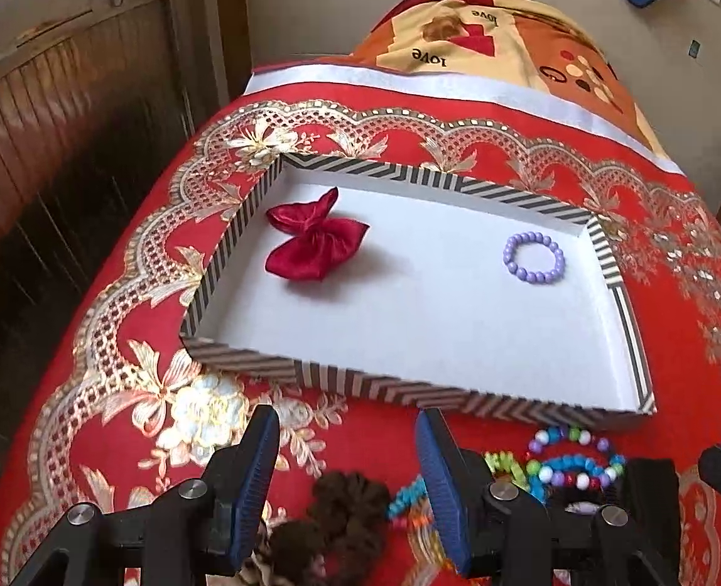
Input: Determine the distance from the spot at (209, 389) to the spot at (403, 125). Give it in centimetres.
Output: 37.2
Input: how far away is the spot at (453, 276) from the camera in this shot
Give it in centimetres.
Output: 31.7
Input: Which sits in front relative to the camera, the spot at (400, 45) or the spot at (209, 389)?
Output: spot at (209, 389)
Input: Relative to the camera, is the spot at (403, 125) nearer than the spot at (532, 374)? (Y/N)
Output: N.
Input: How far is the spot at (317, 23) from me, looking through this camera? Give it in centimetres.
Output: 68.5
